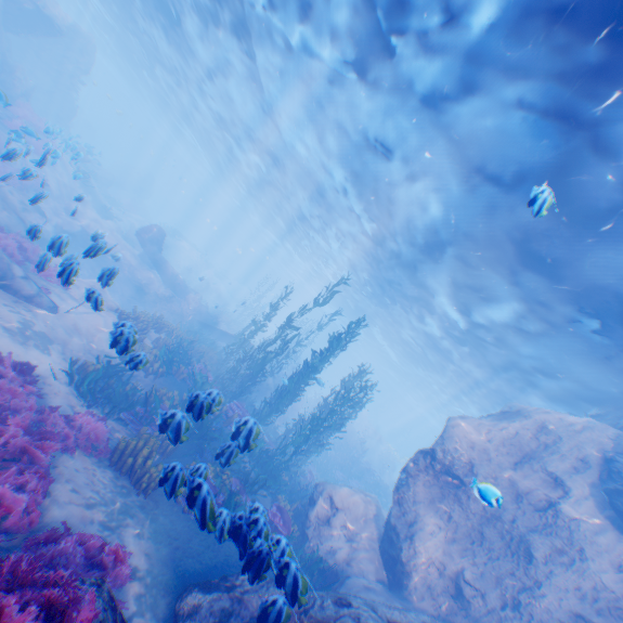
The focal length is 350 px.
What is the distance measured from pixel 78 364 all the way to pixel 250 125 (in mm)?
19374

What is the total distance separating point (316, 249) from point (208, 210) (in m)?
39.9

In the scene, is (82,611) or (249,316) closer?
(82,611)

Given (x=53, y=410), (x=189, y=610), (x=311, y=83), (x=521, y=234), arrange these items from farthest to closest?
(x=311, y=83), (x=521, y=234), (x=53, y=410), (x=189, y=610)

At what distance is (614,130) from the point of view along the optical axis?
7.00 m

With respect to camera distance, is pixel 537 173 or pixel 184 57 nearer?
pixel 537 173

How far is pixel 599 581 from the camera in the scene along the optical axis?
856cm

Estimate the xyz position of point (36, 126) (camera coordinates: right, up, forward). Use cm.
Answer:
(-1778, 1199, 2212)

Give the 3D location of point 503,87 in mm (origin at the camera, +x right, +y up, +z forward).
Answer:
(4461, 5229, 8091)

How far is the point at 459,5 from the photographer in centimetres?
750

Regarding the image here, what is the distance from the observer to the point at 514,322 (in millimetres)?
15622

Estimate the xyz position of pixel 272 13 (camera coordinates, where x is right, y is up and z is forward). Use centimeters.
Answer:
(-144, 1098, 1268)

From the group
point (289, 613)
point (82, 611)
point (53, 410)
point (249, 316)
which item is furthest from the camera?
point (249, 316)

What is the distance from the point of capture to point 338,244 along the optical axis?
92.0 feet

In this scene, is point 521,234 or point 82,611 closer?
point 82,611

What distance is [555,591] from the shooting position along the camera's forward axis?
8600 millimetres

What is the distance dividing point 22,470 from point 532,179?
1270cm

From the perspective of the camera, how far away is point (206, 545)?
285 inches

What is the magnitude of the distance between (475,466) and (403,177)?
10759 mm

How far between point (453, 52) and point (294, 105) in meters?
9.92

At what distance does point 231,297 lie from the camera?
58.2 m

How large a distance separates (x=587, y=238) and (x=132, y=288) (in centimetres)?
2467

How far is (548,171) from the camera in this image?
880 cm
